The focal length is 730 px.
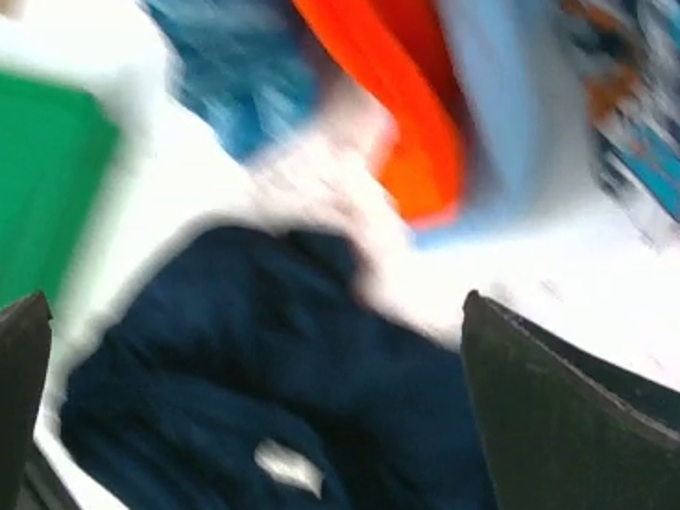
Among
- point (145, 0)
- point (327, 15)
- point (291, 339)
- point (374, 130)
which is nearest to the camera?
point (327, 15)

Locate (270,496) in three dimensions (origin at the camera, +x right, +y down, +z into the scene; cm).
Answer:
(-4.2, 14.4, 43.9)

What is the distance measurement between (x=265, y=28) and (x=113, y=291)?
276mm

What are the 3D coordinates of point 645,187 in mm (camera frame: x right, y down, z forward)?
(167, -38, 413)

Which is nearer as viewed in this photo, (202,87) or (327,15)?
(327,15)

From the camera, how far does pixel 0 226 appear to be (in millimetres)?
629

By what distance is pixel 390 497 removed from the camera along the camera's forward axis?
1.351 ft

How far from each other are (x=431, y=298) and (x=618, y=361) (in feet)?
0.366

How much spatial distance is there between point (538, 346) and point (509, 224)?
0.353 metres

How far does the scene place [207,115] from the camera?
551mm

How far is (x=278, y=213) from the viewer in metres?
0.523

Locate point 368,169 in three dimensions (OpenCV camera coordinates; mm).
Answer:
(19, -60, 502)

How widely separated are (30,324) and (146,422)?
1.269 ft

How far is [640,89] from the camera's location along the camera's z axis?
14.75 inches

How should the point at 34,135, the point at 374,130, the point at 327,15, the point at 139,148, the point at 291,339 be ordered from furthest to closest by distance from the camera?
1. the point at 34,135
2. the point at 139,148
3. the point at 374,130
4. the point at 291,339
5. the point at 327,15

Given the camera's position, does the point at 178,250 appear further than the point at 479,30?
Yes

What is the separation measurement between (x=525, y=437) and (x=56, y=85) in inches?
21.05

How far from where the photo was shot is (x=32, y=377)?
132mm

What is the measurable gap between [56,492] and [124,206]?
0.758 feet

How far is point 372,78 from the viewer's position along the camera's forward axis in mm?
324

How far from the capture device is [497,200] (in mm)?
430

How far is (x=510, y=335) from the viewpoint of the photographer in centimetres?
12.3

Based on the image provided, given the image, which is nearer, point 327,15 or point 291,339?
point 327,15
